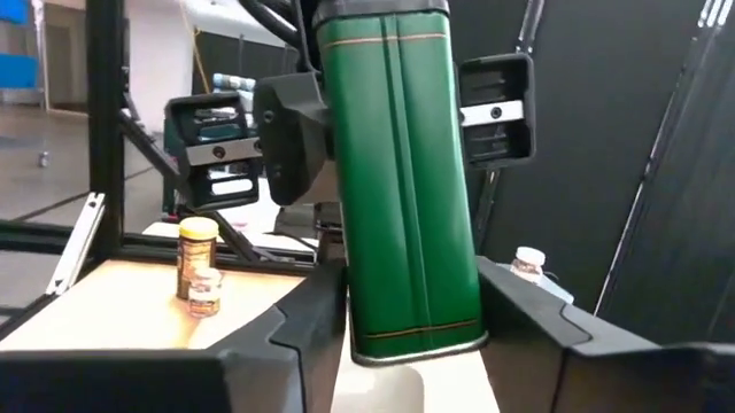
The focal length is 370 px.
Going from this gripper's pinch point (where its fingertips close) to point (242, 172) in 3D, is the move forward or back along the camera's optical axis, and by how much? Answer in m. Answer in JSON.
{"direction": "forward", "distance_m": 0.087}

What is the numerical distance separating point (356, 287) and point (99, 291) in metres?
0.552

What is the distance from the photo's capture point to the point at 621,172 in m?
1.293

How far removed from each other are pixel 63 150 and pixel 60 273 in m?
4.031

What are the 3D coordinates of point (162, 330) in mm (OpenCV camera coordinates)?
(-249, 148, 443)

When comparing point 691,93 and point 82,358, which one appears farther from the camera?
point 691,93

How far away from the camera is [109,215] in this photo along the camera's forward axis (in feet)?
1.873

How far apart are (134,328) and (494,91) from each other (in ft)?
1.533

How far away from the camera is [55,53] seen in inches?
135.56

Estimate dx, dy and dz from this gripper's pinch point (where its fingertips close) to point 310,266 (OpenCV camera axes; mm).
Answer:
(-113, 83, 534)

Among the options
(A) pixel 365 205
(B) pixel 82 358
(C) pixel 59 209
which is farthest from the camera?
(C) pixel 59 209

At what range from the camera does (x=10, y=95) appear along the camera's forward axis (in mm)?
3534

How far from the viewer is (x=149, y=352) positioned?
3.6cm

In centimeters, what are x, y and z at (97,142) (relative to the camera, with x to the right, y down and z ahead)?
(-39.5, -9.5, 53.3)

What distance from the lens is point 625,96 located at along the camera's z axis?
1.223 m

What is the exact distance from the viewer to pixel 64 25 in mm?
3469

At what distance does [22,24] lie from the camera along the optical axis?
10.131ft

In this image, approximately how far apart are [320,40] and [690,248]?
5.992 feet

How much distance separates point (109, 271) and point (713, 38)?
1.711 metres

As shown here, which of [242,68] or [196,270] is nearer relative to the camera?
[196,270]

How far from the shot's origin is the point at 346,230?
3.52 inches

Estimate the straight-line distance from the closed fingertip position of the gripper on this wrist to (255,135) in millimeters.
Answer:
121

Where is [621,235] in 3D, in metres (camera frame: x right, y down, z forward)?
(0.929, 0.101, 1.356)

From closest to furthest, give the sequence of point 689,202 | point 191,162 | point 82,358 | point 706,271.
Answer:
1. point 82,358
2. point 191,162
3. point 689,202
4. point 706,271

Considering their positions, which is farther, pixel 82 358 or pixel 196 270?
pixel 196 270

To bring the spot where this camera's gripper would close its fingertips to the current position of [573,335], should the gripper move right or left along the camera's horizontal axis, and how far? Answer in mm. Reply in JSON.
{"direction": "right", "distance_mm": 24}

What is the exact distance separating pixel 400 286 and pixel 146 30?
14.538 ft
